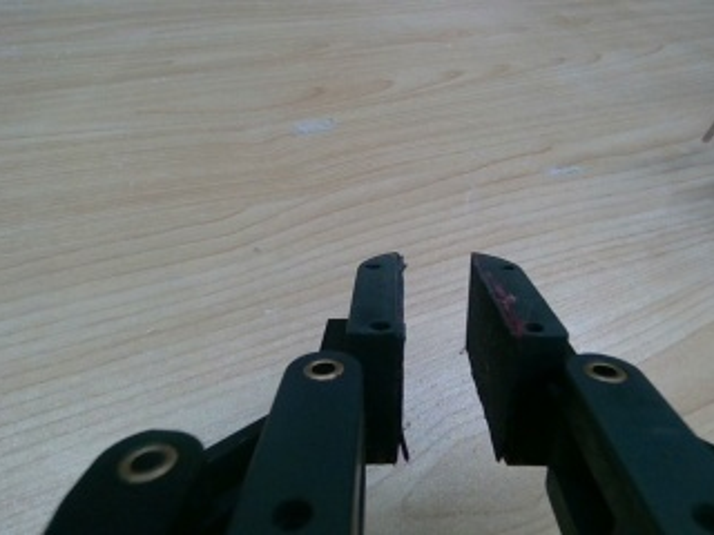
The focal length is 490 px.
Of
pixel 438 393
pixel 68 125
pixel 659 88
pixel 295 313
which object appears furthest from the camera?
pixel 659 88

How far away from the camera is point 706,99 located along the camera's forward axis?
29.3 centimetres

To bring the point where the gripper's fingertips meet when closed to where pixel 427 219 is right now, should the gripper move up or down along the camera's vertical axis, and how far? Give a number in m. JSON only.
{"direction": "up", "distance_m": 0.028}

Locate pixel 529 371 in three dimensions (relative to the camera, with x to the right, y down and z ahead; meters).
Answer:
(0.027, 0.016, 0.073)

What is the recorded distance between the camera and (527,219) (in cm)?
20.3

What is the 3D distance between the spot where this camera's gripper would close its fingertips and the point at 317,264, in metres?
0.076

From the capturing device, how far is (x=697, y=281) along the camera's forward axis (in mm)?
179

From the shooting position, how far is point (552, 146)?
246 millimetres

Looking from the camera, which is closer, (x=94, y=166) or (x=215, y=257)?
(x=215, y=257)

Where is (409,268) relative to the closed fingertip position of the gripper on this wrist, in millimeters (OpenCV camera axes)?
(3, -7, 68)

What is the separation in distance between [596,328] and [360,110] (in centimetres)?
16.8

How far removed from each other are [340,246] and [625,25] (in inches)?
14.09

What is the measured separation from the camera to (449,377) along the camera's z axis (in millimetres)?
148

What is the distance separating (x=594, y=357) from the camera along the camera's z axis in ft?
0.232

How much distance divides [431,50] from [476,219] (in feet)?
0.591

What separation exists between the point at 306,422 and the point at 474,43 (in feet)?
1.129

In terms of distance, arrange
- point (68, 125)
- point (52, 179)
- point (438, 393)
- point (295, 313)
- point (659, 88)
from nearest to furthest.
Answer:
point (438, 393)
point (295, 313)
point (52, 179)
point (68, 125)
point (659, 88)

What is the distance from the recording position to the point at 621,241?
194mm

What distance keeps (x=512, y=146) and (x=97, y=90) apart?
0.222 m

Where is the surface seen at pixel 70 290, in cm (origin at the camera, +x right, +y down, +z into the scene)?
(-9.6, 0.8, 16.9)

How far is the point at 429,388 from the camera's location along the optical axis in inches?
5.72

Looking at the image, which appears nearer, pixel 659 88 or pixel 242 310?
pixel 242 310

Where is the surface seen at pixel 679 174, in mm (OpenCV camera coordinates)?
(161, -46, 231)

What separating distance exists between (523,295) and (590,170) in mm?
178

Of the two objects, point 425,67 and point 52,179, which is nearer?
point 52,179

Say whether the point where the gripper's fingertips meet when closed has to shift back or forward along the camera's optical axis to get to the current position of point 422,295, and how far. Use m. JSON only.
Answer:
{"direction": "forward", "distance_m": 0.059}

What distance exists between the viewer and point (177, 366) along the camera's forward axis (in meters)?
0.149
